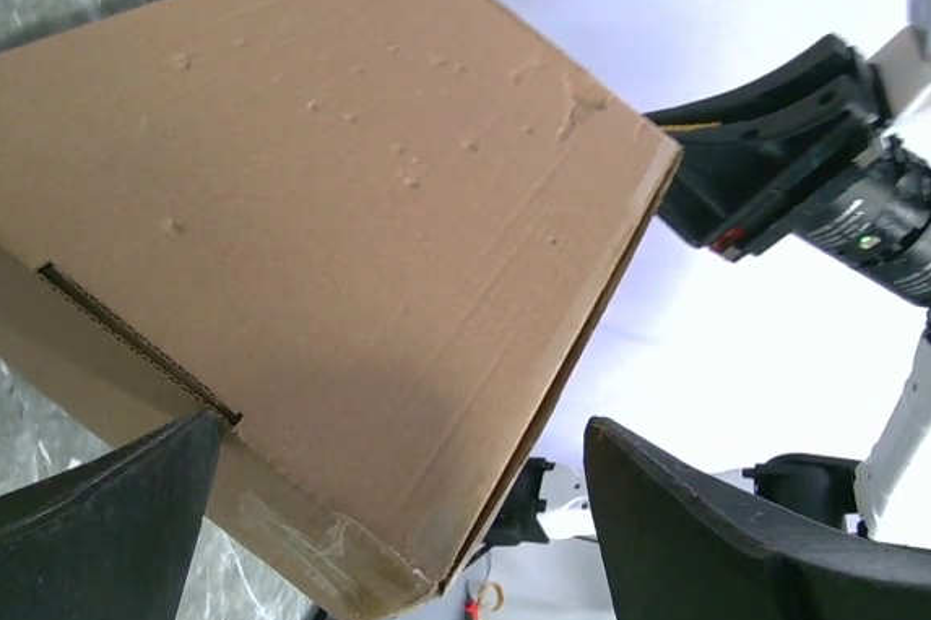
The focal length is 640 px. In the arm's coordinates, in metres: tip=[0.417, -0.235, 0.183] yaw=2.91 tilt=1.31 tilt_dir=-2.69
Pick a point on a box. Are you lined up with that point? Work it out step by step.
Box: pixel (307, 198)
Where the gripper would land if lowered vertically: (290, 411)
Offset right in the image ≈ 0.048 m
Offset up in the image ≈ 0.052 m
Image right, in the arm's axes = (cos(yaw), sin(yaw)) = (cos(2.91), sin(2.91)) = (-0.973, 0.230)
Image up, in the arm's axes = (-sin(yaw), cos(yaw)) = (-0.230, -0.973)
Move = offset right × image right + offset up × image up = 0.048 × (-0.973, 0.230) + 0.052 × (-0.230, -0.973) = (-0.059, -0.040) m
Target = tip + move = (0.417, -0.235) + (-0.059, -0.040) = (0.358, -0.275) m
Length of the move = √((-0.059)² + (-0.040)²) = 0.071 m
Lined up (within 0.02 m)? 0.071 ≥ 0.02, so no
